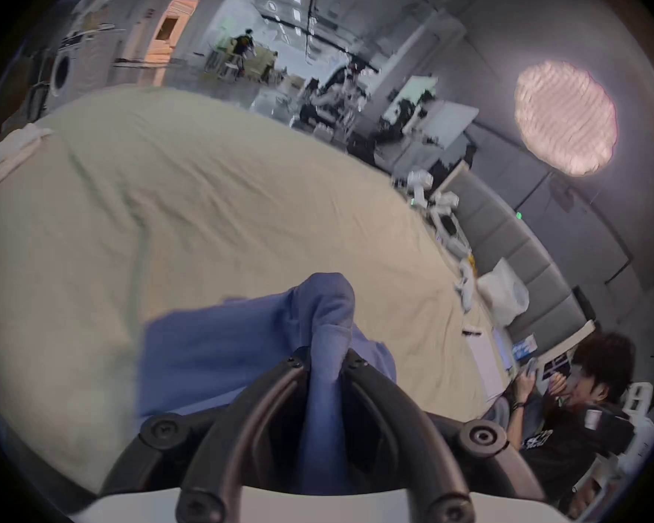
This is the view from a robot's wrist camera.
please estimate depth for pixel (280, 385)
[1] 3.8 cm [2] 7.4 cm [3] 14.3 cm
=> 2
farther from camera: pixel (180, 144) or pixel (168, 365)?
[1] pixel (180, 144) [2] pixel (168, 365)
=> 1
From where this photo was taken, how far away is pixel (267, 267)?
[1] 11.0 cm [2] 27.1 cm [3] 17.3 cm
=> 2
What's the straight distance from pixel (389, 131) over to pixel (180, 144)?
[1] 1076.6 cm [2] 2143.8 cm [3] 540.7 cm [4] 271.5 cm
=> 4
